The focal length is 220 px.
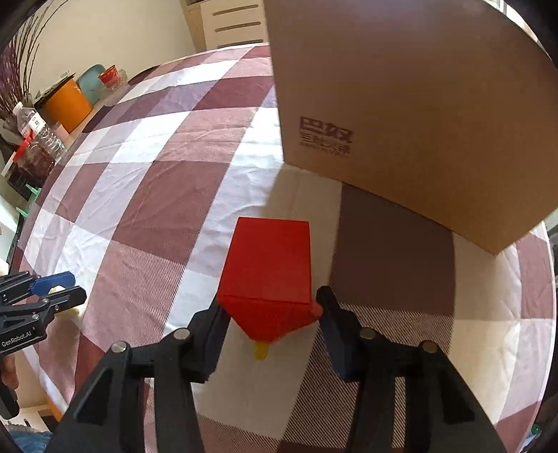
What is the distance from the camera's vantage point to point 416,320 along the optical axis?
0.118m

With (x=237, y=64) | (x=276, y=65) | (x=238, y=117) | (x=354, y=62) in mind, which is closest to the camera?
(x=354, y=62)

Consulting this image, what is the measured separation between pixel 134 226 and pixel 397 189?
0.758 feet

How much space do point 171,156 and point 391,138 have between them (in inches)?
8.56

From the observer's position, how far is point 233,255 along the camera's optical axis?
0.101 metres

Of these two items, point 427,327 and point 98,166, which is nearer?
point 427,327

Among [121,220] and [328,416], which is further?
[121,220]

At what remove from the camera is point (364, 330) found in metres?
0.078

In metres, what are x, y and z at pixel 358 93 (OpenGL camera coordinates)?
(0.045, 0.075, -0.101)

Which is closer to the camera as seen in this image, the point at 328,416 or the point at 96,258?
the point at 328,416

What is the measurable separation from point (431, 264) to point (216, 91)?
0.349 m

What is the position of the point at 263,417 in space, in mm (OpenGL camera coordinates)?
(-9, -121, -99)

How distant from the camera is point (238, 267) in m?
0.097

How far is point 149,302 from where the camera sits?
0.143m

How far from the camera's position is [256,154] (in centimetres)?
20.0

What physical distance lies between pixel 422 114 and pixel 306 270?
104mm

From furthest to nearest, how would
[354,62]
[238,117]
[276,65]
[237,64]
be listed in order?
[237,64] → [238,117] → [276,65] → [354,62]

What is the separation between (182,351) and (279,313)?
0.145 ft

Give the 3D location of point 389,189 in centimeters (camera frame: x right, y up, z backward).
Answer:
(8.5, 2.9, -15.1)

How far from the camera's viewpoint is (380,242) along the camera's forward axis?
5.79 inches

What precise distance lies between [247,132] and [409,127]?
16.5 centimetres

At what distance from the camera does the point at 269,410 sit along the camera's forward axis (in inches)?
4.02

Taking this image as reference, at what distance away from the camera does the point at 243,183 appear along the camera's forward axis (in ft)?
0.606
